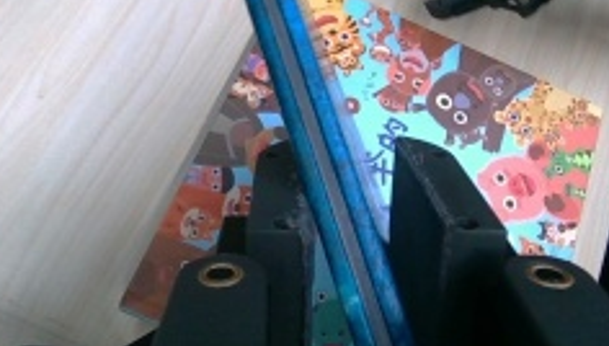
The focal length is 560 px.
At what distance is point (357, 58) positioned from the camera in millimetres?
399

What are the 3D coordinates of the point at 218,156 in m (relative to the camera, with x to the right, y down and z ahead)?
(-0.056, -0.011, 0.361)

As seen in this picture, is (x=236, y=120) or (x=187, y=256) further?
(x=236, y=120)

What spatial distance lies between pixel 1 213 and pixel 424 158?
0.34 m

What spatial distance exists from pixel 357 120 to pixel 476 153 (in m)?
0.09

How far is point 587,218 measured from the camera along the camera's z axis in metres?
0.43

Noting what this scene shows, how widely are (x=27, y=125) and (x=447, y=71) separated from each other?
298 mm

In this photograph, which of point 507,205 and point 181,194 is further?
point 507,205

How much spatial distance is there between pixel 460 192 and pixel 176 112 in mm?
336

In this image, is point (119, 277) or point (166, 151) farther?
point (166, 151)

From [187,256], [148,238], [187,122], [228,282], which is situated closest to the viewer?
[228,282]

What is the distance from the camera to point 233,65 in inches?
16.36

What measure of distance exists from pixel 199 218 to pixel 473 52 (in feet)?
0.77

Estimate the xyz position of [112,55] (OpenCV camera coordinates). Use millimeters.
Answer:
(-140, -85, 402)

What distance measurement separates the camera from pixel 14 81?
38.5cm

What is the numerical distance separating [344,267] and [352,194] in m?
0.01

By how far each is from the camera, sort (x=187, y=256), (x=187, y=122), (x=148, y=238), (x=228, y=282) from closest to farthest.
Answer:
(x=228, y=282), (x=187, y=256), (x=148, y=238), (x=187, y=122)

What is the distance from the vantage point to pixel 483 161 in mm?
389

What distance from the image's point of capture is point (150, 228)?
37.3cm

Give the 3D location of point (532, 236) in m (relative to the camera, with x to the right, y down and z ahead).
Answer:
(0.153, 0.042, 0.378)

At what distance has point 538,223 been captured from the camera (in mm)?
381

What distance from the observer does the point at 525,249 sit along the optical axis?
37.4cm

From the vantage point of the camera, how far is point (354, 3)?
1.355ft
